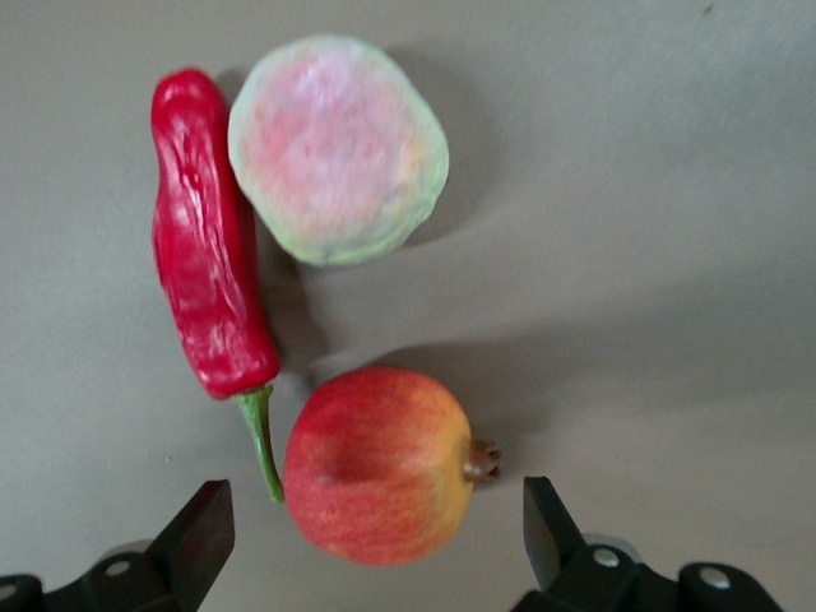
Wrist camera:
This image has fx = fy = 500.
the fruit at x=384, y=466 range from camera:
17 cm
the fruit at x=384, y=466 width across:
7 cm
